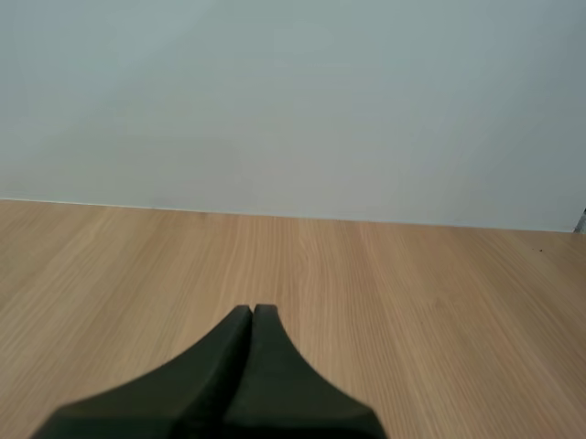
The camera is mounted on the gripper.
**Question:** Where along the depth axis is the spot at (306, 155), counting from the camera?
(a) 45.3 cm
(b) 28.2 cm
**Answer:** (a)

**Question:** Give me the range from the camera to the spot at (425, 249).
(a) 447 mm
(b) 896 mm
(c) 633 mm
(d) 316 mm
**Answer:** (a)

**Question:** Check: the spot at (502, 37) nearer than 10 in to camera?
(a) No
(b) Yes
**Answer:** (a)

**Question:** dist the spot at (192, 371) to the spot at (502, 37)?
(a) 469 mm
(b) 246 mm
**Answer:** (a)

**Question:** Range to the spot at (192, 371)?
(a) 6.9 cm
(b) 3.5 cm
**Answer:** (a)

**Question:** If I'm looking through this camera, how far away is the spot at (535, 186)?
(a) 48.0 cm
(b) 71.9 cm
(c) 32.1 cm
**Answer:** (a)

